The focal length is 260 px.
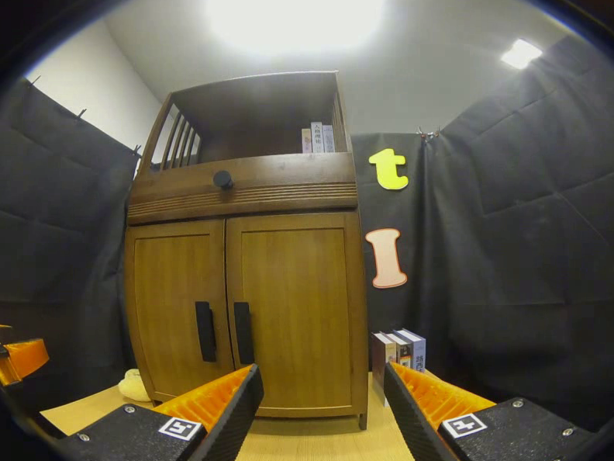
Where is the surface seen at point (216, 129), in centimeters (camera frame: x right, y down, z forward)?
(-38.1, -48.5, 92.0)

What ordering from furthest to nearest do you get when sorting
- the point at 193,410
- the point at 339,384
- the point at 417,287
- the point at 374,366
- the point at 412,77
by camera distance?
1. the point at 412,77
2. the point at 417,287
3. the point at 374,366
4. the point at 339,384
5. the point at 193,410

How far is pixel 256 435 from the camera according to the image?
39.1 cm

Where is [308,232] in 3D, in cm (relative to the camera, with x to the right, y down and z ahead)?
(0.2, 0.4, 49.1)

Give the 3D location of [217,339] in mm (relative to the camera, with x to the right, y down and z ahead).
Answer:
(-188, 247, 439)

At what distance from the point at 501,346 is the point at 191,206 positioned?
102.1 cm

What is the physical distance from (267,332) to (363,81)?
1907mm

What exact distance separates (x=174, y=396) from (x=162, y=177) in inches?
23.79

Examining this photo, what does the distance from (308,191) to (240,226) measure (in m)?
0.16

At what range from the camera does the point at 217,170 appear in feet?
1.75

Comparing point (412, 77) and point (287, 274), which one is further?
point (412, 77)

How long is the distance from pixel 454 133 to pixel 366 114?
2.155ft

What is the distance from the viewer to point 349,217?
1.621 ft

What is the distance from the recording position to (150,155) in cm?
58.4

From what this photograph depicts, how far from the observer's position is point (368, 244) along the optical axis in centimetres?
117.8

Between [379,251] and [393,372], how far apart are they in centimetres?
108.3

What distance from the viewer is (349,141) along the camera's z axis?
0.57 m

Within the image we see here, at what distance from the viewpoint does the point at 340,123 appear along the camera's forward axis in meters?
0.64

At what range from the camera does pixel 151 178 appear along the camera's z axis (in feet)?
1.74

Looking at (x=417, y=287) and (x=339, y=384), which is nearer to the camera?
(x=339, y=384)

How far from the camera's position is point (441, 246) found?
39.40 inches

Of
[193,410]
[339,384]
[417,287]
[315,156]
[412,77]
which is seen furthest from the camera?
[412,77]

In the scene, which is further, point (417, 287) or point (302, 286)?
point (417, 287)
